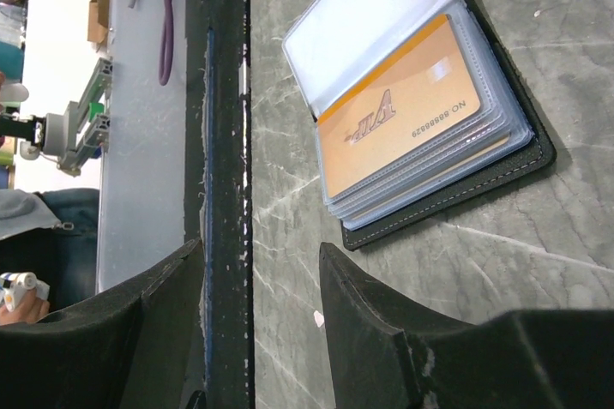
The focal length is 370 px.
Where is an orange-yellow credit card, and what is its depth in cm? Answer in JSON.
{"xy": [414, 98], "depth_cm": 16.4}
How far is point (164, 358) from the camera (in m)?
0.095
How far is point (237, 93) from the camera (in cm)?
33.2
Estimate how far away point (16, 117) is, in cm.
93.6
